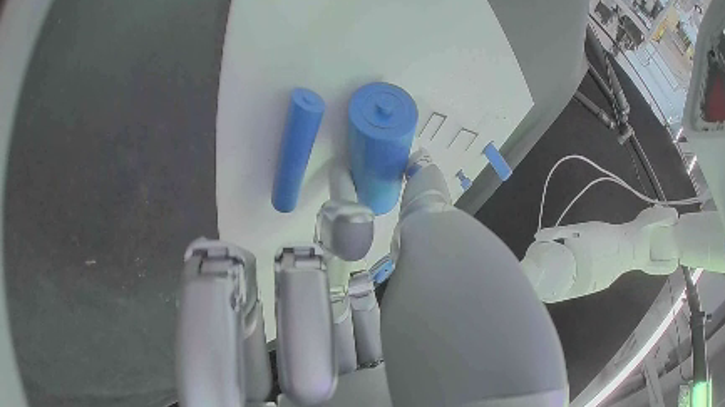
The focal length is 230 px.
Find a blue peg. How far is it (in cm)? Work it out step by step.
Location: (297, 151)
Endpoints: (285, 211), (310, 91)
Apparent size = √((310 − 285)² + (211 − 91)²) = 123 px
Real size ≈ 5.1 cm
Distance from the camera = focal length × real size / apparent size = 230 × 5.1 / 123 = 9.5 cm
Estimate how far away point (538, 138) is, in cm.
57.4
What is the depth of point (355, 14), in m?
0.073
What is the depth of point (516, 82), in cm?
20.8
